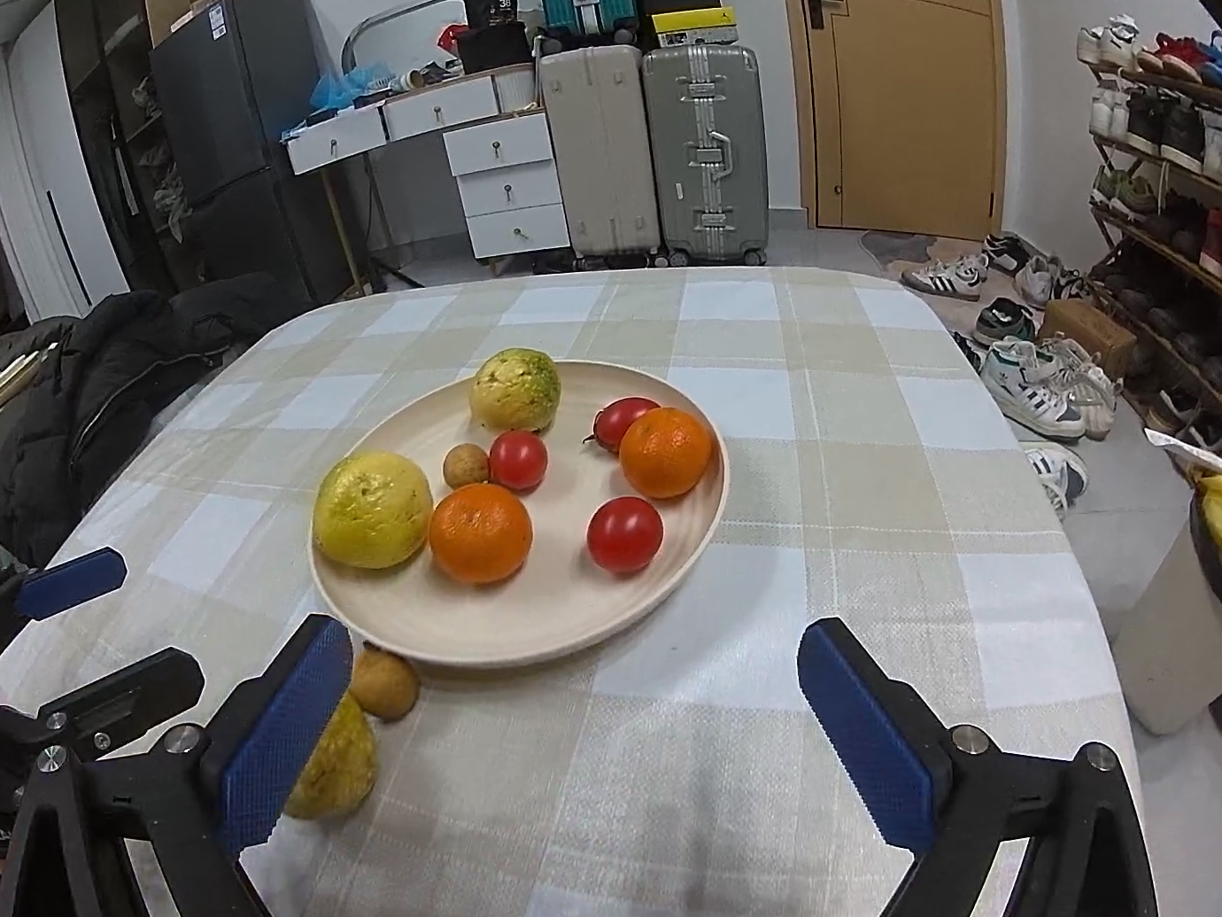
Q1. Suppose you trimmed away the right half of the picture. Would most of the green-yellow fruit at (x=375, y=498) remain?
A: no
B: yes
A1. B

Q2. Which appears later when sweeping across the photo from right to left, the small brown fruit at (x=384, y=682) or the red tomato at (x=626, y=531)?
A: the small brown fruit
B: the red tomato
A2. A

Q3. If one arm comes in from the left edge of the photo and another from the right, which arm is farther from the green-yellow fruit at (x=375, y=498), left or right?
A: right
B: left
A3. A

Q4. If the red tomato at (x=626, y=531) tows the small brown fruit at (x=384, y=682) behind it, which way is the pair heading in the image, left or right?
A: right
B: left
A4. A

